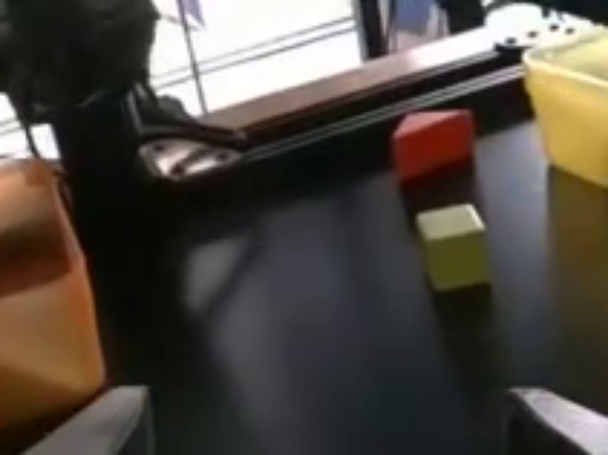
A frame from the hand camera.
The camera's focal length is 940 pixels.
### Compute the depth of point <30, 275> in camera coordinates. (in mm)
545

### Please report the distance between the lens and point <255, 338>. (in mm)
466

### In terms of depth, which comes first from the camera: point <18, 10> or point <234, 171>?
point <18, 10>

### Give the depth of point <263, 298> relative to the camera. (in mm)
500

### Point <298, 200> is how far from the camera, in mm?
605

